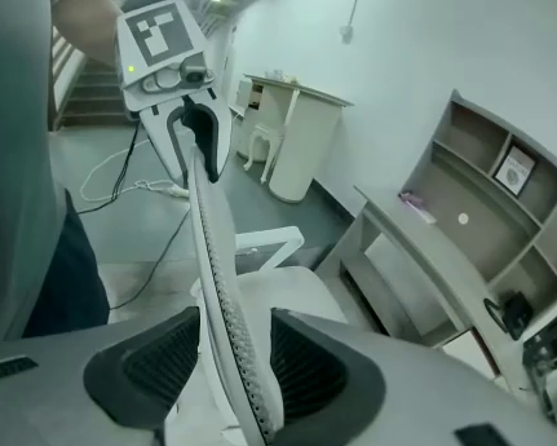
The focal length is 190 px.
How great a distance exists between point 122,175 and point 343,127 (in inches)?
64.69

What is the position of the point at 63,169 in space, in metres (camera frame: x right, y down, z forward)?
(-1.477, -0.358, 0.824)

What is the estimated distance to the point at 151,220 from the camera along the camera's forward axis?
0.86 m

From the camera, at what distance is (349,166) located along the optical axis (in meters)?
1.43

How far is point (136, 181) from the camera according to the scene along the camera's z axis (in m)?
1.02

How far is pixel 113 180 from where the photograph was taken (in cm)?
95.0

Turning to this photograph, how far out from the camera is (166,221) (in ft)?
2.94

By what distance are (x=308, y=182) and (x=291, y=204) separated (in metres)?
0.20

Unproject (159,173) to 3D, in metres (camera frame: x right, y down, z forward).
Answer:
(-0.821, -0.342, 1.166)

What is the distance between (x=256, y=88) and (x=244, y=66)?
7.116ft

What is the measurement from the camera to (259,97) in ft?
4.93

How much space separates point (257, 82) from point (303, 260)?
1.46 m

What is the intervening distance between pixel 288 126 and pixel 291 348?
1351 mm

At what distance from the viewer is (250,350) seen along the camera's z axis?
0.329ft

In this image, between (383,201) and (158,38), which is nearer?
(158,38)

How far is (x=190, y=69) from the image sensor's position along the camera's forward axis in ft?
0.47

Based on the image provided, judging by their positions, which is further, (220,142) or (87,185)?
(87,185)

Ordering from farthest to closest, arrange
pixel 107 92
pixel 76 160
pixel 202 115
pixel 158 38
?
pixel 107 92 > pixel 76 160 > pixel 202 115 > pixel 158 38

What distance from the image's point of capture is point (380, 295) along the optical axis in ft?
3.45

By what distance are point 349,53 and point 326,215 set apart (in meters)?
1.31

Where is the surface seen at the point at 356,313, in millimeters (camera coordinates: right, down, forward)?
(520, 588, 1231)

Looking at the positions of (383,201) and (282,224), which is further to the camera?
(282,224)

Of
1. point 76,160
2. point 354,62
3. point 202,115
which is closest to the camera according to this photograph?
point 202,115
